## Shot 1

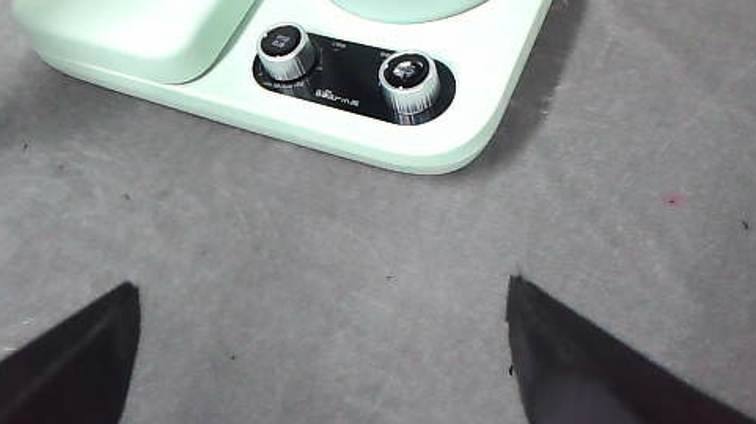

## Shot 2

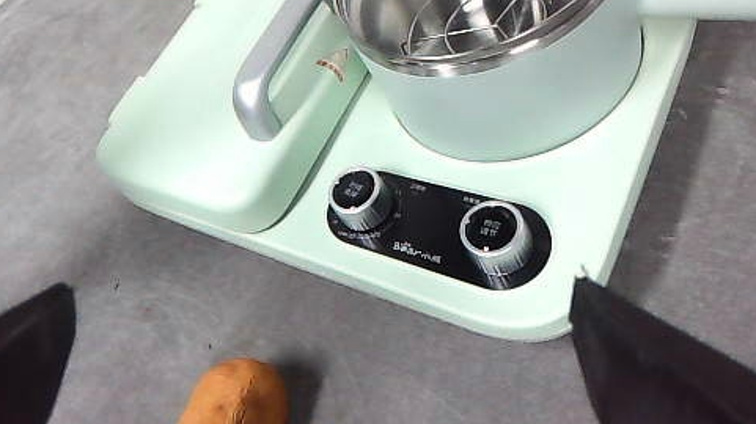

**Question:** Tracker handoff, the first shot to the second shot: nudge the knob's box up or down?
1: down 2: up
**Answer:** 1: down

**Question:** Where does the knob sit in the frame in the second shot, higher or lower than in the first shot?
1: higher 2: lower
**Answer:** 2: lower

